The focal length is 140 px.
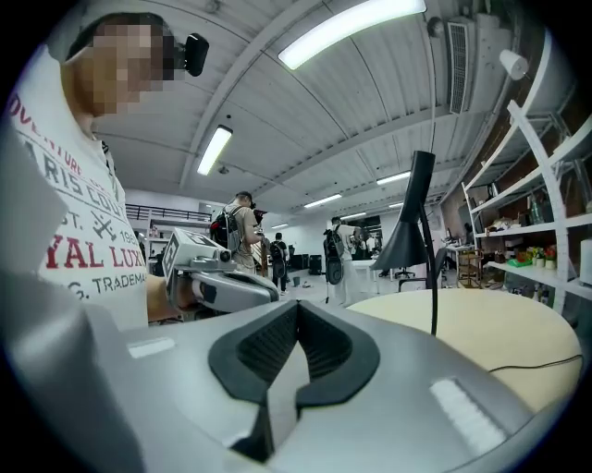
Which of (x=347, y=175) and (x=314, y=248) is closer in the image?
(x=347, y=175)

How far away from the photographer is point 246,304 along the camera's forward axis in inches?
5.09

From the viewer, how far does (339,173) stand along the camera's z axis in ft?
10.515

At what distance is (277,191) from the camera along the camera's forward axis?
12.801ft

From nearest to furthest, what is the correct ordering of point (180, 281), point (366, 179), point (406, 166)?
point (180, 281) < point (406, 166) < point (366, 179)

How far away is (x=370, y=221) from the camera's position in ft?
15.190

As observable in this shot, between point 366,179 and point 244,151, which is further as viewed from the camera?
point 366,179

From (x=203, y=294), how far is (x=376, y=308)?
2.665 feet

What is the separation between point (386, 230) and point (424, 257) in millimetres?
5085

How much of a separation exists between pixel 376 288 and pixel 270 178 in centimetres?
379.7

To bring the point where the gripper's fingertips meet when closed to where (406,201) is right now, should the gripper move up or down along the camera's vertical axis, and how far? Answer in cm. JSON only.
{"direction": "up", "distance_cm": 12.0}

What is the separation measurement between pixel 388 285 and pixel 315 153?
365.6 cm

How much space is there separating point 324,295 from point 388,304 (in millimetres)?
2752

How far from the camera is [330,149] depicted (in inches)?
89.70

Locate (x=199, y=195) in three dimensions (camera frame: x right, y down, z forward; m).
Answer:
(-2.681, -1.022, 3.267)

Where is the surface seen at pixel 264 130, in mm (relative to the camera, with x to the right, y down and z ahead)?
(-521, -1580, 1838)

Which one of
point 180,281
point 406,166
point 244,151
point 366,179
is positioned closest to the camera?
point 180,281

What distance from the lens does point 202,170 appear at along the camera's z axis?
1.981 m

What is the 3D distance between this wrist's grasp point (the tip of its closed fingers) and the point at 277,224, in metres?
5.210

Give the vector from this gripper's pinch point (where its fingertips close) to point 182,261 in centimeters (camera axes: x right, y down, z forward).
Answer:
(-15.0, -1.3, 5.0)

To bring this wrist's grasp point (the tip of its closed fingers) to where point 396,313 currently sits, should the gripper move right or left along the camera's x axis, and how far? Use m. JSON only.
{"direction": "right", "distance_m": 0.480}

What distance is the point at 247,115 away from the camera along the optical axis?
1.520 meters

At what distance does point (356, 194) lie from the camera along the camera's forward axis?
4.276 m

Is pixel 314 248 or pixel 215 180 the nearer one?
pixel 215 180

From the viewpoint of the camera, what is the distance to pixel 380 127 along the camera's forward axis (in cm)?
167.8

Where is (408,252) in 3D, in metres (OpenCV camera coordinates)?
(0.236, 0.043, 0.251)

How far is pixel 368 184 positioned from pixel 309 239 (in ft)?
8.706
